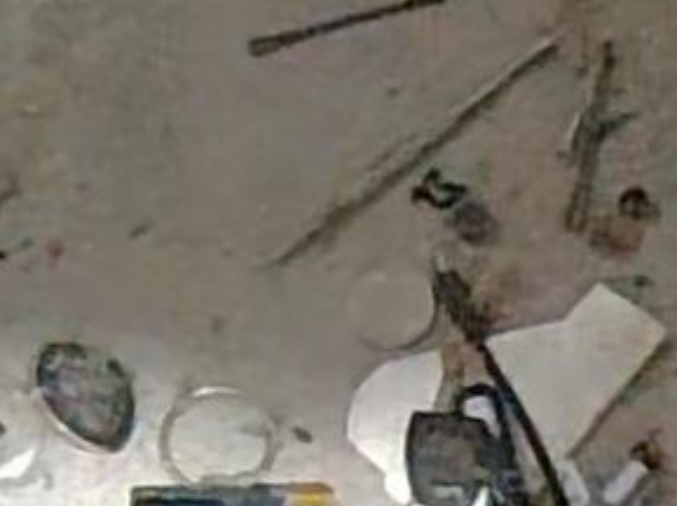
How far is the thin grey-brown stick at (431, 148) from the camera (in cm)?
41.1
